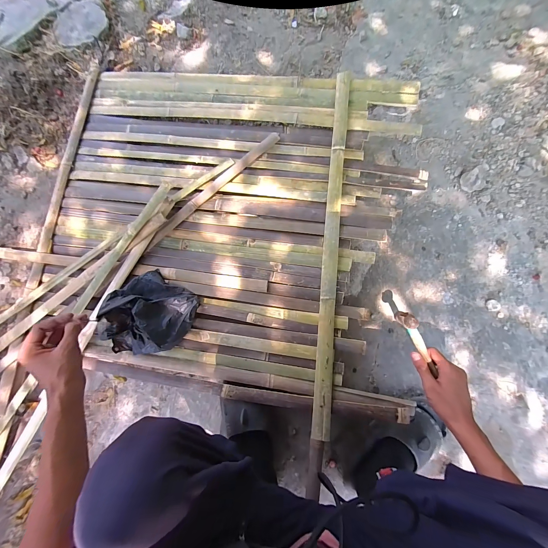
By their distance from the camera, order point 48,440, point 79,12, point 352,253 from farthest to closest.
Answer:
1. point 79,12
2. point 352,253
3. point 48,440

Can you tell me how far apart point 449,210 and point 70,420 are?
99.9 centimetres

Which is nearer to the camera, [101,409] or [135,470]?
[135,470]

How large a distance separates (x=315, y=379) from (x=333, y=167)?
53.0cm

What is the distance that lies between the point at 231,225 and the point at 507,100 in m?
0.938

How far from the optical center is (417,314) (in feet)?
2.226

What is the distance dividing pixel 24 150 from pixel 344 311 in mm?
1108

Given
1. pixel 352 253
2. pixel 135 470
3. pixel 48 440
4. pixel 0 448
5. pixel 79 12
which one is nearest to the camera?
pixel 135 470

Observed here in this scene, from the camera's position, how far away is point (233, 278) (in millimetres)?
626

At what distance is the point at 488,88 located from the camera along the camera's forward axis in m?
0.779

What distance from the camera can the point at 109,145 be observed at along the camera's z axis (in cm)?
76.2

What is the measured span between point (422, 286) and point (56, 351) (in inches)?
33.07

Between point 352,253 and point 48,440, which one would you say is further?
point 352,253

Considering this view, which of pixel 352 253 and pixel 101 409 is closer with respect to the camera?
pixel 352 253

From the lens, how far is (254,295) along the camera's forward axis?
62.0 centimetres

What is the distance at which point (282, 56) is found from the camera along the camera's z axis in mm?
878

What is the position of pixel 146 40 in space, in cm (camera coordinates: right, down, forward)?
(-46.2, -84.8, 89.1)

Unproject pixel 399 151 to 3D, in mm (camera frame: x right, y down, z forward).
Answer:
(386, -378, 758)

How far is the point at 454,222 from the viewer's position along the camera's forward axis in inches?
28.12

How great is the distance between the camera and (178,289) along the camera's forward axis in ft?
2.081

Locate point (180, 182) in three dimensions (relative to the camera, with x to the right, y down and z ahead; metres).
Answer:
(-0.263, -0.258, 0.691)

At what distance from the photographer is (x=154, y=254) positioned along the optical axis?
0.662 m

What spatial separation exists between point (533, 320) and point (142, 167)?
119.1cm
